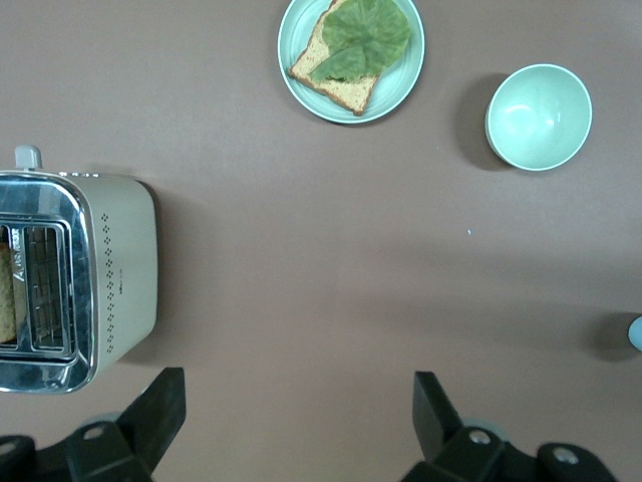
1. Which direction and how far sideways to align the fingertips with the toaster?
The TCP must translate sideways to align with the toaster, by 25.2 cm left.
2. How much farther forward along the approach axis is the toaster than the fingertips?
In the gripper's forward direction, the gap from the tips to the toaster measures 25.1 cm.
3. vertical offset of the toaster from the tool axis in the tool frame?
Looking through the wrist camera, the vertical separation between the gripper's forward line and the toaster is 3.4 cm up.
